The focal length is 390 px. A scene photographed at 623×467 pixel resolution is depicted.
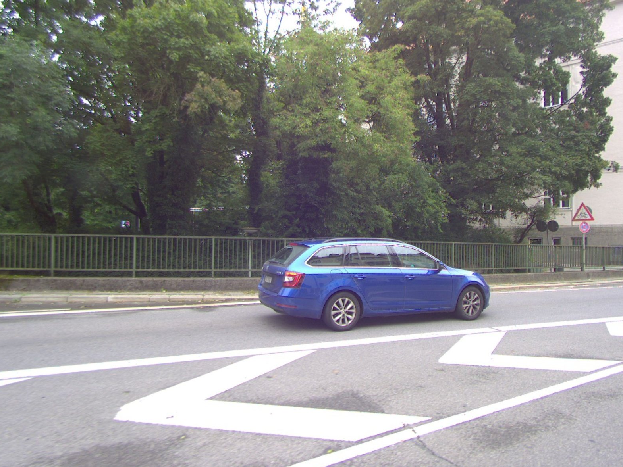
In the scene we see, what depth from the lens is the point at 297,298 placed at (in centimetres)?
597

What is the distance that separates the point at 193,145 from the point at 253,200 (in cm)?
316

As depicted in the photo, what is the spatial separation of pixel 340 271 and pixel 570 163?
15.8 metres

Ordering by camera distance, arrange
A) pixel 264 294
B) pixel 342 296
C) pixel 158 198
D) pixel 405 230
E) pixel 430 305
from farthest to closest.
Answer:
pixel 405 230 > pixel 158 198 > pixel 430 305 > pixel 342 296 > pixel 264 294

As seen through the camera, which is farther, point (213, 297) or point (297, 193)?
point (297, 193)

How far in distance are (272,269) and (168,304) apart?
3441 mm

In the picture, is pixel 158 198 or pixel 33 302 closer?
pixel 33 302

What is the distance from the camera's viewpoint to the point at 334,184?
1664cm

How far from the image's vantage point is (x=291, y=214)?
17.0 meters

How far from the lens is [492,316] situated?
24.6ft

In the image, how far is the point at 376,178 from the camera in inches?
737

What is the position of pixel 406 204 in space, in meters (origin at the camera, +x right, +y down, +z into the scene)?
(4.52, -1.32, 18.81)

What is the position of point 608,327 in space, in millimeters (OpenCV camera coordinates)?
(5033, 1536, 6720)

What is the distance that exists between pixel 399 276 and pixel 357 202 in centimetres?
1240

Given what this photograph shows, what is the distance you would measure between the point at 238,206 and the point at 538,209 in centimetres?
1789

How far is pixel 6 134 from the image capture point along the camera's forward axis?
8.43m

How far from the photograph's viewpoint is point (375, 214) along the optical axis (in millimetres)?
18012

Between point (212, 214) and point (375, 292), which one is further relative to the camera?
point (212, 214)

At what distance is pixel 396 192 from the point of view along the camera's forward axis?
17.5 metres

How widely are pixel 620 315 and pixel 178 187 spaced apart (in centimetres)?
1384

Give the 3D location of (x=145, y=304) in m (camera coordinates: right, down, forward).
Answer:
(-3.53, 1.46, 8.22)

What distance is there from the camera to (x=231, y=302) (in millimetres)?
8592

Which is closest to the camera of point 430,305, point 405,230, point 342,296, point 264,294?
point 264,294
